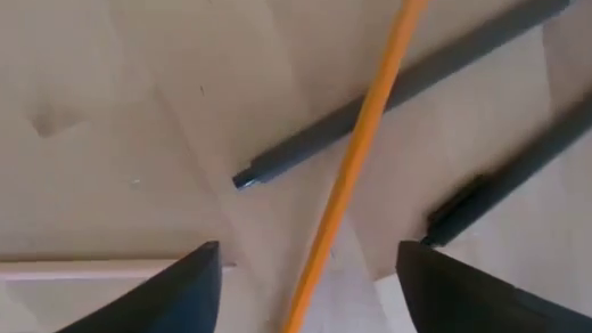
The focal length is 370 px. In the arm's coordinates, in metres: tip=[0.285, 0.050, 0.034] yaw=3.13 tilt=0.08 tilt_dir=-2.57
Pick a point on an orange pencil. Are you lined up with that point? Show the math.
Orange pencil: pixel (347, 187)
Where the gripper would land: (289, 207)
Error right in the image ≈ 0.019 m
Error up in the image ≈ 0.013 m
Image right, in the arm's axes = (cos(yaw), sin(yaw)) = (cos(3.13), sin(3.13)) = (-1.000, 0.012)
Image up, in the arm's axes = (-sin(yaw), cos(yaw)) = (-0.012, -1.000)
Move = error right × image right + error up × image up = 0.019 × (-1.000, 0.012) + 0.013 × (-0.012, -1.000) = (-0.019, -0.013) m
Target = tip + move = (0.285, 0.050) + (-0.019, -0.013) = (0.266, 0.037) m
Length of the move = √((-0.019)² + (-0.013)²) = 0.023 m
Lined up (within 0.02 m)? 0.023 ≥ 0.02, so no
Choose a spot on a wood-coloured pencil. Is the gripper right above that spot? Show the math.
Wood-coloured pencil: pixel (46, 269)
Where the gripper would land: (289, 207)
Error right in the image ≈ -0.102 m
Error up in the image ≈ -0.024 m
Image right, in the arm's axes = (cos(yaw), sin(yaw)) = (cos(3.13), sin(3.13)) = (-1.000, 0.012)
Image up, in the arm's axes = (-sin(yaw), cos(yaw)) = (-0.012, -1.000)
Move = error right × image right + error up × image up = -0.102 × (-1.000, 0.012) + (-0.024) × (-0.012, -1.000) = (0.102, 0.023) m
Target = tip + move = (0.285, 0.050) + (0.102, 0.023) = (0.387, 0.073) m
Length of the move = √(0.102² + 0.023²) = 0.105 m
Lined up (within 0.02 m)? 0.105 ≥ 0.02, so no
